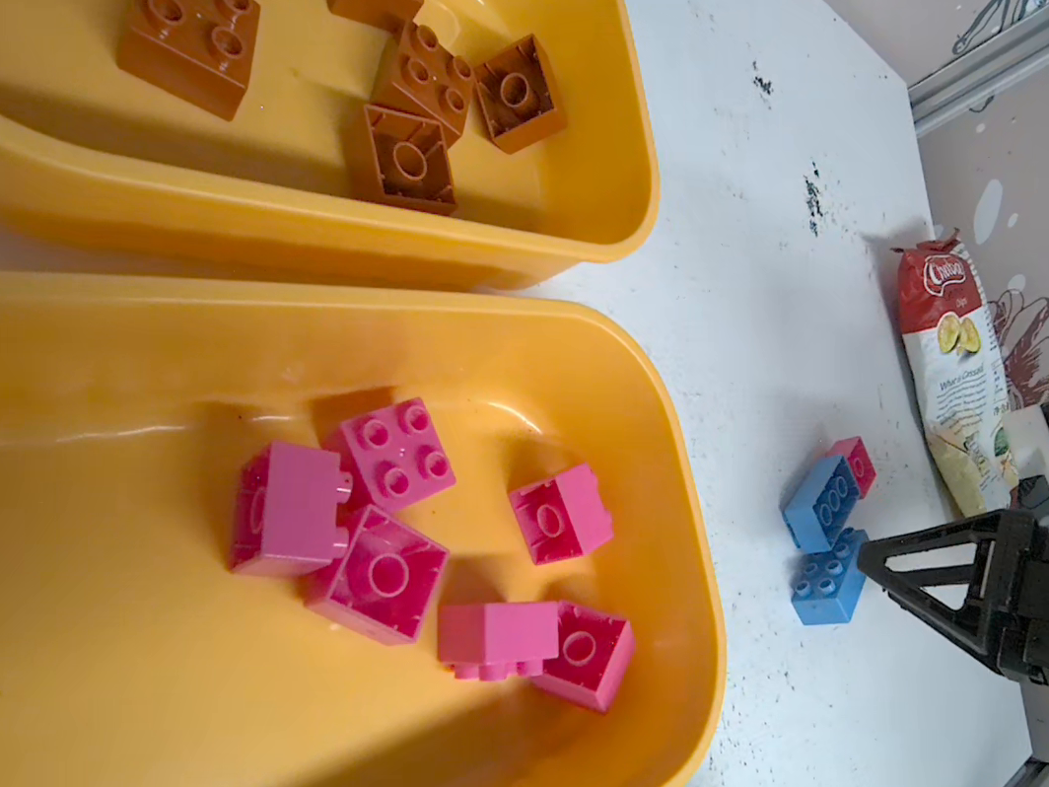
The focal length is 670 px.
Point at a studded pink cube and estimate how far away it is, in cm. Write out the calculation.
Location: (378, 585)
Edges: (350, 628), (410, 529)
Size in the image = sqrt((410 - 350)^2 + (628 - 529)^2) = 116 px
Actual size: about 3.5 cm
Distance from the camera = focal length * actual size / size in the image = 670 * 3.5 / 116 = 20.2 cm
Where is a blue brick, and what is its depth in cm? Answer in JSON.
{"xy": [824, 498], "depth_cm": 43.2}
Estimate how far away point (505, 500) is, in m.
0.275
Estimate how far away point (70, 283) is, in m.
0.134
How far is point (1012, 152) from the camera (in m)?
0.744
